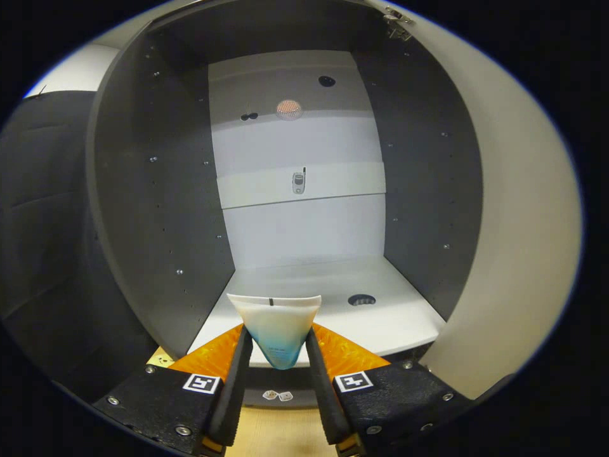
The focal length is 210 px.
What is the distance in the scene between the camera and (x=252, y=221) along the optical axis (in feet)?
1.349

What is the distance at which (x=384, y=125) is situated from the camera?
337 millimetres

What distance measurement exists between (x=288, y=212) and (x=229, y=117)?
0.864 feet

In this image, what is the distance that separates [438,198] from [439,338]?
0.682 ft

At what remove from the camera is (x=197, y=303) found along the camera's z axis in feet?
0.824

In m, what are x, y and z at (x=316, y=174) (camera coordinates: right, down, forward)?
(0.024, -0.120, 0.393)

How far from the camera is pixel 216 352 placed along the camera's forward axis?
86 millimetres

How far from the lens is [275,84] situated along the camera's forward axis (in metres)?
0.341

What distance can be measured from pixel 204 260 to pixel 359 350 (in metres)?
0.282

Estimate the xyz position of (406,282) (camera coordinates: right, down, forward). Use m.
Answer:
(0.184, 0.107, 0.328)

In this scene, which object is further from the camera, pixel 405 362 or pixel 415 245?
pixel 415 245

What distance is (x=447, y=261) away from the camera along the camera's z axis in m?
0.220

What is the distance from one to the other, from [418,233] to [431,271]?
0.073 metres

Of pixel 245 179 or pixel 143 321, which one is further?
pixel 245 179

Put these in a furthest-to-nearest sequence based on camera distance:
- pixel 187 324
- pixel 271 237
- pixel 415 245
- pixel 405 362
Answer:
pixel 271 237
pixel 415 245
pixel 187 324
pixel 405 362

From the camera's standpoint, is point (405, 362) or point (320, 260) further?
point (320, 260)

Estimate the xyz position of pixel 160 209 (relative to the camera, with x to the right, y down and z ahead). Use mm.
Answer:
(-165, -28, 199)

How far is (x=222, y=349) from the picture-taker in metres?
0.091

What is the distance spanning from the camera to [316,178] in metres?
0.395

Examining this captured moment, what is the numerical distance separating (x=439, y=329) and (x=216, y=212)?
16.90 inches

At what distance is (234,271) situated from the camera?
16.68 inches

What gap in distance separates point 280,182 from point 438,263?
1.045 feet

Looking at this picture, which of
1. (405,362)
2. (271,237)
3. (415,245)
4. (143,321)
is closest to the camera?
(405,362)
